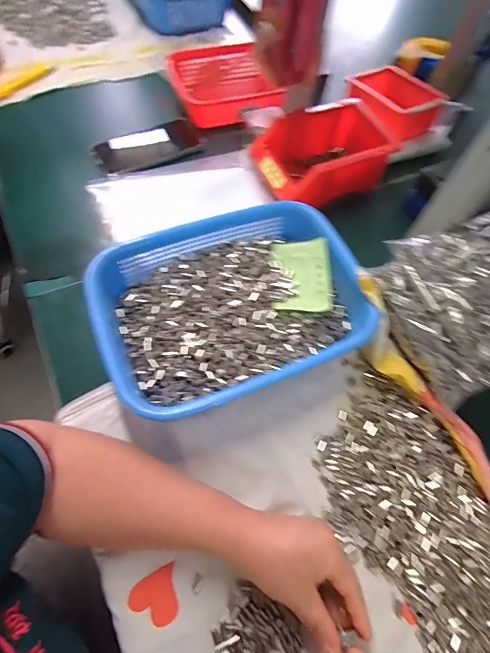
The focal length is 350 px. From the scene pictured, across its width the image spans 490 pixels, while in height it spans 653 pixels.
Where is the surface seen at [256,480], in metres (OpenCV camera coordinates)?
(0.012, 0.158, 0.361)

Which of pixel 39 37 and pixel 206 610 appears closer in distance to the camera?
pixel 206 610

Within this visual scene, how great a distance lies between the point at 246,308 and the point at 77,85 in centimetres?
58.4

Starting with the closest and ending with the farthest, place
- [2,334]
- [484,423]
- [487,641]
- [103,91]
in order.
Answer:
[487,641]
[484,423]
[103,91]
[2,334]

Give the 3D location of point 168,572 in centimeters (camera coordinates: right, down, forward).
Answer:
(-6.9, 22.4, 32.2)

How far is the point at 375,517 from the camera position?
35.2cm

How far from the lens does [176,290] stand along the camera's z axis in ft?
1.33

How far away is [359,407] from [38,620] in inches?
13.06

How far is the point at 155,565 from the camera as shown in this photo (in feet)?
1.07

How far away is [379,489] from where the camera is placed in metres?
0.36

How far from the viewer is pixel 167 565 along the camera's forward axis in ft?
1.07

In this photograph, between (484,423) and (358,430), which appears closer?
(358,430)

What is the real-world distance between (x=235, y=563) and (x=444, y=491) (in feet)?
0.72

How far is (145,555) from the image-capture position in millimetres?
327

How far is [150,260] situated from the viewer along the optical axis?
0.42 metres

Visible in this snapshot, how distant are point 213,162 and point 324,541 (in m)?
0.53

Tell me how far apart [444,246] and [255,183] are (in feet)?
0.94

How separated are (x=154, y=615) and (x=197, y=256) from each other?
36.1 centimetres

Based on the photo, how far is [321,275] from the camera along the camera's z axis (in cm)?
41.7

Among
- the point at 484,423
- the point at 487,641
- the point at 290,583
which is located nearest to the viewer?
the point at 290,583

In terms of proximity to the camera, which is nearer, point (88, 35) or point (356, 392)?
point (356, 392)

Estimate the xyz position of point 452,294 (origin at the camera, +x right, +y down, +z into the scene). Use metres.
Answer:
(0.197, -0.030, 0.336)

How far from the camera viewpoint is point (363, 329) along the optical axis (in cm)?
37.9
